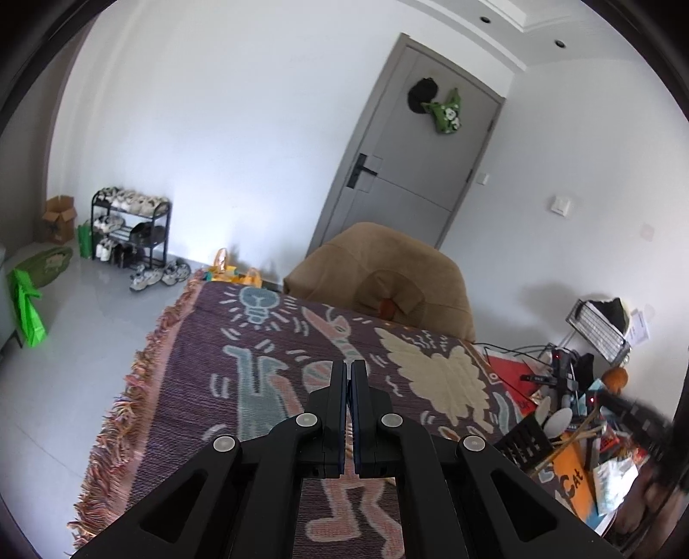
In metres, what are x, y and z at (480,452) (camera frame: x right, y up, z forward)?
(0.039, -0.044, 0.060)

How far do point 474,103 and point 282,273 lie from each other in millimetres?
1828

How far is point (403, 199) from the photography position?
1634 millimetres

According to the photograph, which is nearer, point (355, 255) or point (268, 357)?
point (268, 357)

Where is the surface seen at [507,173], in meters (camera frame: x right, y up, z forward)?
(0.967, 0.754, 1.245)

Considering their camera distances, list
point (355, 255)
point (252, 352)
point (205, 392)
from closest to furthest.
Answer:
point (205, 392) < point (252, 352) < point (355, 255)

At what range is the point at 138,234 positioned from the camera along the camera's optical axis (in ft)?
4.098

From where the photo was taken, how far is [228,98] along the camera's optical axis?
3.711 feet

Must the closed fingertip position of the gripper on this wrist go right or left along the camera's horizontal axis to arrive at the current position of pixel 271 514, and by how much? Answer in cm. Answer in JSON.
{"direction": "left", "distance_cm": 1.6}

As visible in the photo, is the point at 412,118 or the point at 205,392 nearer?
the point at 205,392

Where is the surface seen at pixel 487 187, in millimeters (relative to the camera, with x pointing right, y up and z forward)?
(904, 717, 1426)

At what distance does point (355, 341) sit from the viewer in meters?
0.492

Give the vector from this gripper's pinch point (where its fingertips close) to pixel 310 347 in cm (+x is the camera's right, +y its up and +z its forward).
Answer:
(-6.0, -4.6, 30.2)

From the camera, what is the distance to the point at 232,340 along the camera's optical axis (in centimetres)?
37.3

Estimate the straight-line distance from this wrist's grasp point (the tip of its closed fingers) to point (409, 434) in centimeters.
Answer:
6.4

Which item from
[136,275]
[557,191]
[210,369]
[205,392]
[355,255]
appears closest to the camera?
[205,392]

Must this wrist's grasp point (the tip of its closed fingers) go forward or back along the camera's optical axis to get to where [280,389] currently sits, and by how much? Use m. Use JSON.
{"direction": "forward", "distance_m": 0.203}

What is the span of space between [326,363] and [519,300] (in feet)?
3.514

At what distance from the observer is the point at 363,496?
23.9cm

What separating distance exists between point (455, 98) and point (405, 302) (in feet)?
4.807

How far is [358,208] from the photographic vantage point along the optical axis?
1633 mm

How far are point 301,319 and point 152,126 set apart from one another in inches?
69.56

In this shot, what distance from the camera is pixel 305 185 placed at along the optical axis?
1518 millimetres

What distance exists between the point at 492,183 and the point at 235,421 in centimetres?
176.4

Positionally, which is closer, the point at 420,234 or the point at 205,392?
the point at 205,392

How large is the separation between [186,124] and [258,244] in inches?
38.51

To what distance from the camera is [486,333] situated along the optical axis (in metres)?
1.216
